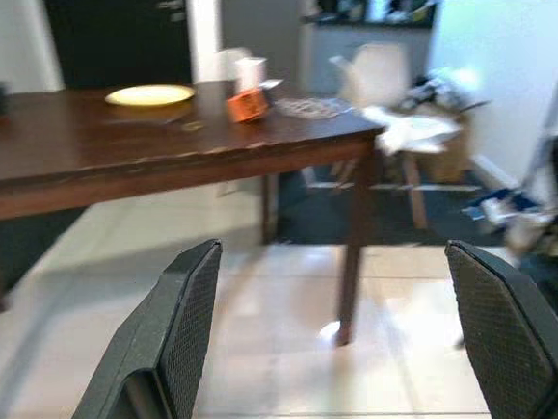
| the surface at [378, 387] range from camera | 967 millimeters. |
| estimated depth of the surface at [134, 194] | 644 millimeters. |
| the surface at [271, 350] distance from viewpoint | 1064 millimeters. |
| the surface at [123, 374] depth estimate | 64 millimeters. |
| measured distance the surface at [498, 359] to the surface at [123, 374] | 74 millimeters. |
